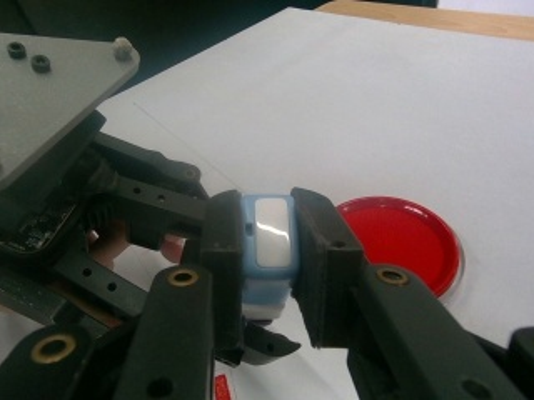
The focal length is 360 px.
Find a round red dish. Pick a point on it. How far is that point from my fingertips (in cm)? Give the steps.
Where the fingertips would meet: at (261, 227), depth ≈ 11.2 cm
Round red dish: at (406, 237), depth ≈ 19.5 cm
Forward = object depth - fingertip depth = 19.5 - 11.2 = 8.3 cm
Right of the fingertips ≈ 8.5 cm
Down from the fingertips ≈ 1.2 cm
Total distance = √(forward² + right² + down²) = √(8.3² + 8.5² + 1.2²) = 11.9 cm
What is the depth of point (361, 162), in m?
0.265
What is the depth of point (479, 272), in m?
0.183
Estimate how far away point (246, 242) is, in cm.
8.9
